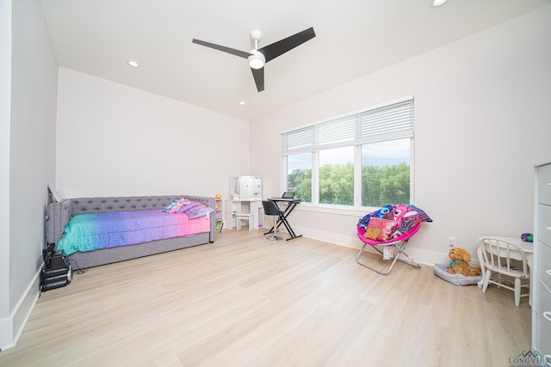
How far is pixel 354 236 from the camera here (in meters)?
3.21

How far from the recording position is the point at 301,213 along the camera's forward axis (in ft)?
13.2

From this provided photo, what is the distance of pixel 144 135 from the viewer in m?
3.74

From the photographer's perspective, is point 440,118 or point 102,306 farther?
point 440,118

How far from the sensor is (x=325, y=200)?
3787 millimetres

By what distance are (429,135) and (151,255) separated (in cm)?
437

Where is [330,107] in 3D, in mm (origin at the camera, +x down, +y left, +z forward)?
(-1463, -1044, 3570)

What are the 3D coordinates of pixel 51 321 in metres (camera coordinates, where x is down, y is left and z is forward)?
(1.08, 1.75, 1.46)

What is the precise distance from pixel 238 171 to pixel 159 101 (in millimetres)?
2340

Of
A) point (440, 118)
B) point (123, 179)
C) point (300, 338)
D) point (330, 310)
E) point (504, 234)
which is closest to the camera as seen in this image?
point (300, 338)

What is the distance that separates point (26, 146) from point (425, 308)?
12.3 feet

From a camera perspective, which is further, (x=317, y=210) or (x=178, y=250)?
(x=317, y=210)

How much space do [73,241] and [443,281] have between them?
436 centimetres

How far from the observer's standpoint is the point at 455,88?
7.72ft

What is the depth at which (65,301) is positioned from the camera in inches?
67.6

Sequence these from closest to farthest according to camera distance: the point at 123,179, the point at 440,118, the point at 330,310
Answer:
the point at 330,310 → the point at 440,118 → the point at 123,179

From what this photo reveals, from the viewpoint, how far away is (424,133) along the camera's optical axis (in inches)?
101

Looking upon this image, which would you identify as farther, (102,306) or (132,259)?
(132,259)

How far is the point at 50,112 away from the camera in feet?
8.36

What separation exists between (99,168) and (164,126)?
139 centimetres

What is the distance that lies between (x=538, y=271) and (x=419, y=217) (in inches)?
48.6

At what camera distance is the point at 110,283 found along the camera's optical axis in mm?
2035

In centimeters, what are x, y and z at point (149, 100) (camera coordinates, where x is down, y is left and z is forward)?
(-169, 255, 377)
